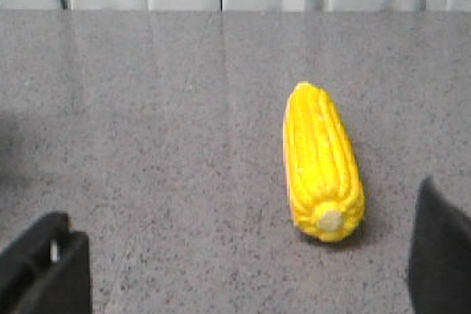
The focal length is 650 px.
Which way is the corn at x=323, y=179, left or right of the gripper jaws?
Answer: Right, I think.
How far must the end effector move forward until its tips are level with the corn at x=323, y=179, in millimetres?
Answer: That'd be 260 mm.
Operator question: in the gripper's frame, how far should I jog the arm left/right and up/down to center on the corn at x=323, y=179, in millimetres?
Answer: Go 51 mm right and 133 mm down.
